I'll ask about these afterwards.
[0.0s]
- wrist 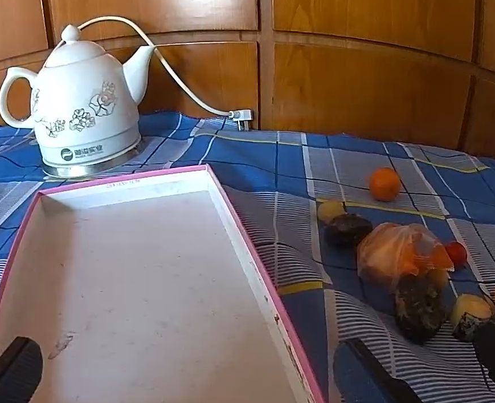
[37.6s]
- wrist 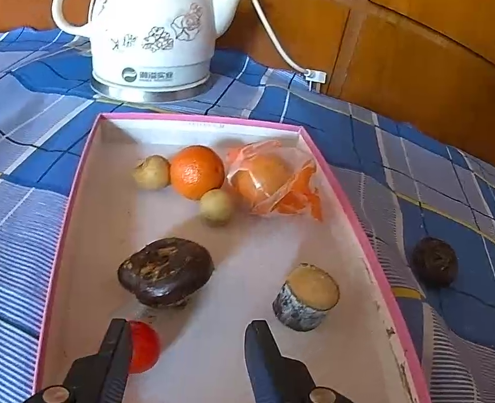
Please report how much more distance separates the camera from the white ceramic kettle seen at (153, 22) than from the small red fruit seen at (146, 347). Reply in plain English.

Close to 0.177m.

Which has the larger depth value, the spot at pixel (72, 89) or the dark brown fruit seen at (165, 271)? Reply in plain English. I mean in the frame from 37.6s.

The spot at pixel (72, 89) is further away.

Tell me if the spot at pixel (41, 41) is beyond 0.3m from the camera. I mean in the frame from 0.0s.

Yes.

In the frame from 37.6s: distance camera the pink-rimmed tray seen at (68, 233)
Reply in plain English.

I'd estimate 0.182m.

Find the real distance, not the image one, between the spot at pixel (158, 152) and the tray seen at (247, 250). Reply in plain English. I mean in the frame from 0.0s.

My estimate is 0.278m.

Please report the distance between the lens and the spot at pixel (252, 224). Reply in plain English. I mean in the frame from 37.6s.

About 0.252m.

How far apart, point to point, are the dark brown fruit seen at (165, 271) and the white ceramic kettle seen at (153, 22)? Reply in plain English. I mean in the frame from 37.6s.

They're about 0.275m apart.

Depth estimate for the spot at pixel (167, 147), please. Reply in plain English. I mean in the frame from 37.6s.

0.302m from the camera.

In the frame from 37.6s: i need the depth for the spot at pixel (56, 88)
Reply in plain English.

Approximately 0.368m.

